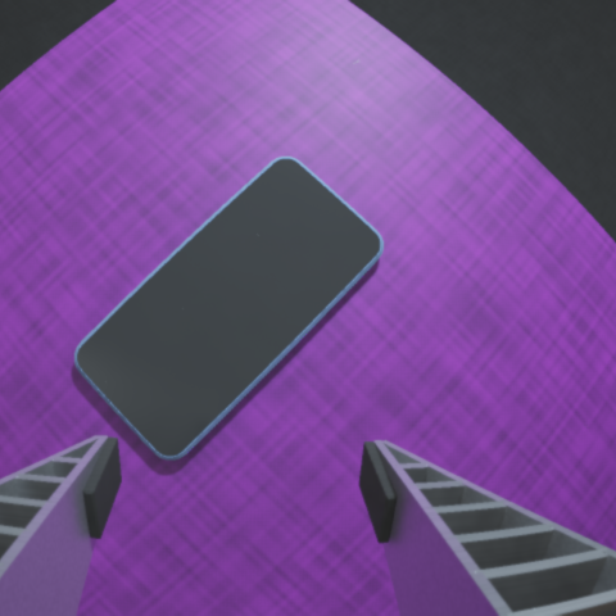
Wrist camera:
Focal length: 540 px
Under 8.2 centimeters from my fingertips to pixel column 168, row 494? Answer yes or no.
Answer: no
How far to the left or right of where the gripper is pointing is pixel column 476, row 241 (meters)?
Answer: For pixel column 476, row 241: 0.126 meters right.
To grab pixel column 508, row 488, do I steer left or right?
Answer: It's right for pixel column 508, row 488.
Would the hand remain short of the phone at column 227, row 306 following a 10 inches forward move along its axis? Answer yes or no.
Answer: no
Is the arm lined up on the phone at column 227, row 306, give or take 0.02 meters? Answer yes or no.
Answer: yes
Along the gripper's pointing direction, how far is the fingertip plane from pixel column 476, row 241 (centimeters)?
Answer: 16.2 centimeters.
